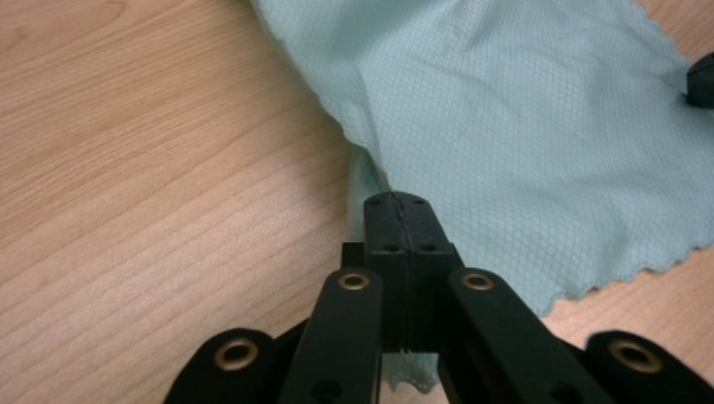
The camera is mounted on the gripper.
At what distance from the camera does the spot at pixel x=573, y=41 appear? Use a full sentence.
The estimated depth of the spot at pixel x=573, y=41 from the camera is 7.4 inches.
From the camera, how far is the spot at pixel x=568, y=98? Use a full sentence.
The spot at pixel x=568, y=98 has a depth from the camera of 6.8 inches.
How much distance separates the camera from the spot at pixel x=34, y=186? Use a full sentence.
From where the picture was taken, the spot at pixel x=34, y=186 is about 5.1 inches away.
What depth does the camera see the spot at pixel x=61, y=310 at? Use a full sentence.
The distance between the lens and the spot at pixel x=61, y=310 is 4.5 inches.
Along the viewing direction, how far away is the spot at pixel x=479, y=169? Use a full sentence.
The distance between the camera and the spot at pixel x=479, y=169 comes out to 5.6 inches.
